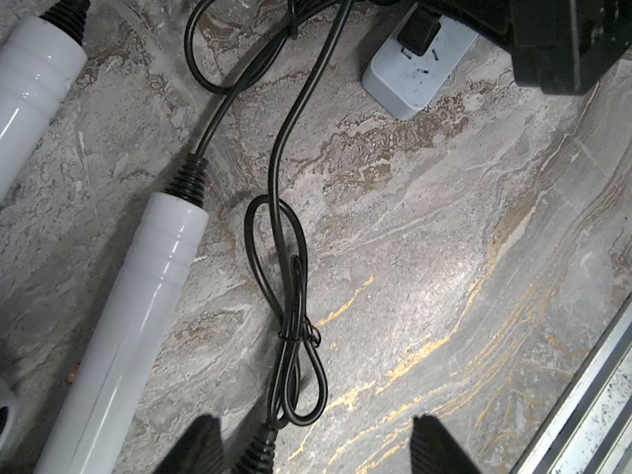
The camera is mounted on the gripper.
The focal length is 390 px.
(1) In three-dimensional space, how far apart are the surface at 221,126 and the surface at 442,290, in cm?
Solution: approx 17.6 cm
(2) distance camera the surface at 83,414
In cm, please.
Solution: The surface at 83,414 sits about 19.1 cm away.
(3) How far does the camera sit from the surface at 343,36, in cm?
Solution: The camera is 25.9 cm from the surface at 343,36.
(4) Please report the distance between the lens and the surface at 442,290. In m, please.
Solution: Maybe 0.263 m.
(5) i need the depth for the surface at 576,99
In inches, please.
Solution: Maybe 11.3 in.
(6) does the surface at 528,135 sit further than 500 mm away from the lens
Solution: No.
